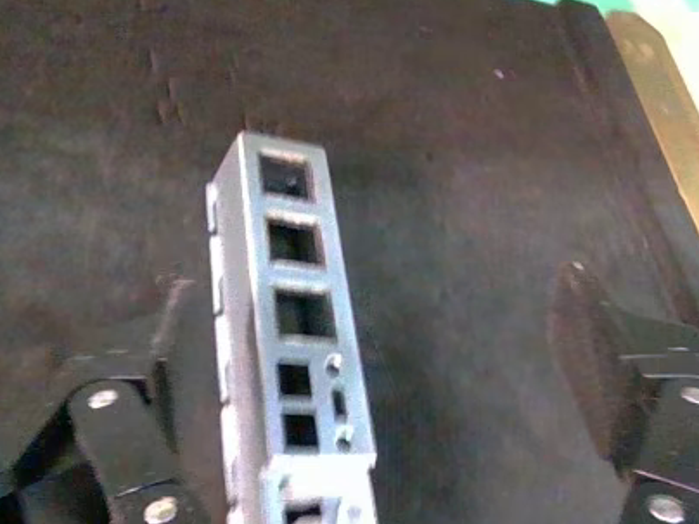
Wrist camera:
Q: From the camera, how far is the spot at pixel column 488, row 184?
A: 11.2 in
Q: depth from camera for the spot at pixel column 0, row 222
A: 7.3 in
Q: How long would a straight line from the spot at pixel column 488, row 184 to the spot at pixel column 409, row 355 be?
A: 3.3 in
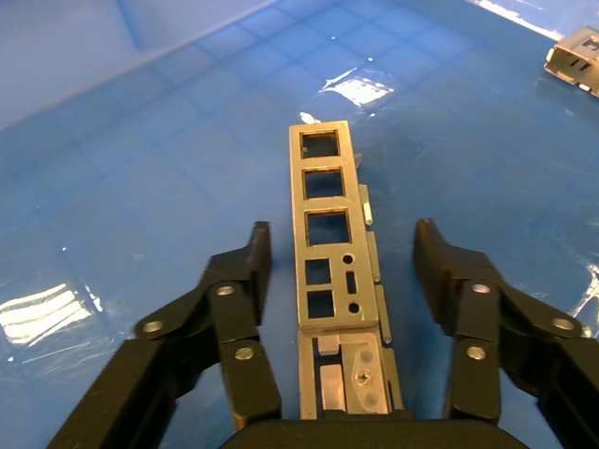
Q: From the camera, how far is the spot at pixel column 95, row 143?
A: 8.6 in
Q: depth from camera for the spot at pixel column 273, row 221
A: 7.3 in
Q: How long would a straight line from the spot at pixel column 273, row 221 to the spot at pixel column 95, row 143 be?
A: 4.2 in
